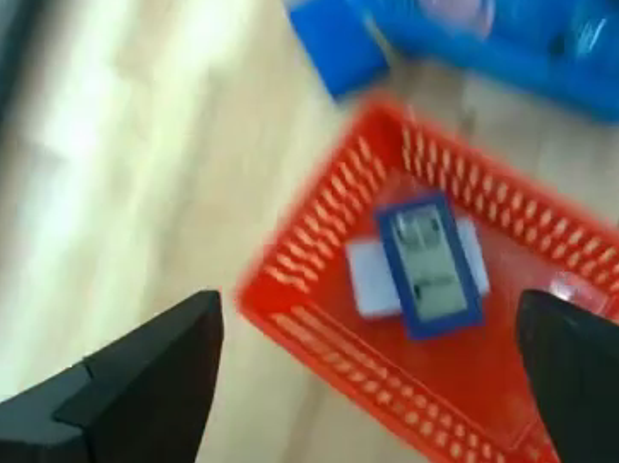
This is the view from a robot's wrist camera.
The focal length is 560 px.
How far forward is the red latticed tray at <336, 272>, measured from the fingertips along where the gripper points?
(1) 26.5 centimetres
(2) 16.1 centimetres
(3) 43.7 centimetres
2
Give me the side offset to the red latticed tray at <336, 272>, measured from the fingertips. Use cm.
Left by 0.4 centimetres.
